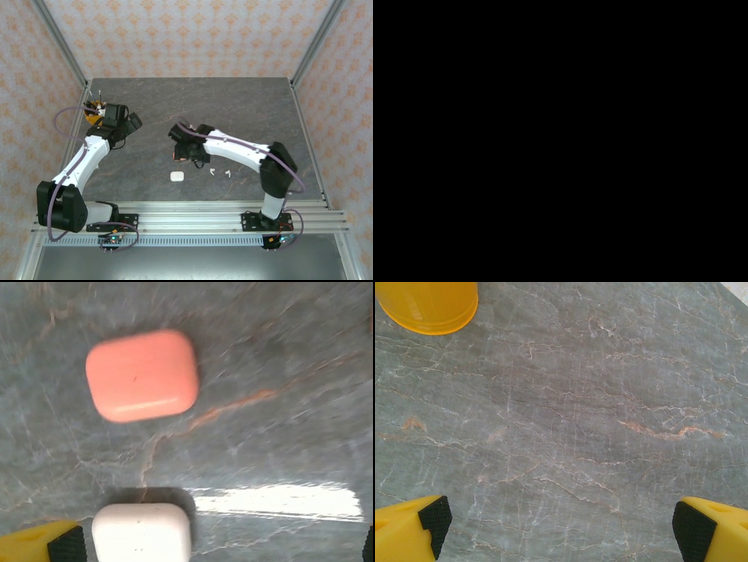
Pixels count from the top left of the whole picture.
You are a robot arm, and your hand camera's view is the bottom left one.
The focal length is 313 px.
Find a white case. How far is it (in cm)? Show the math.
Position in the image: (142, 537)
Endpoints: (93, 539), (190, 539)
Span in the image = 190 - 93 = 97 px
True span ≈ 5.8 cm
Distance from the camera = focal length * true span / span in the image = 313 * 5.8 / 97 = 18.7 cm
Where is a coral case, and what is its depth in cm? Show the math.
Position in the image: (142, 374)
Endpoints: (89, 387), (196, 366)
Span in the image = sqrt((196 - 89)^2 + (387 - 366)^2) = 109 px
True span ≈ 5.9 cm
Distance from the camera = focal length * true span / span in the image = 313 * 5.9 / 109 = 16.9 cm
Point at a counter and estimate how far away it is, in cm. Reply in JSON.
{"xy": [283, 430], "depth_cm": 17.9}
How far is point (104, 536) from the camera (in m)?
0.182
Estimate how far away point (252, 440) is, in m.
0.182
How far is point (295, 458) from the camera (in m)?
0.181
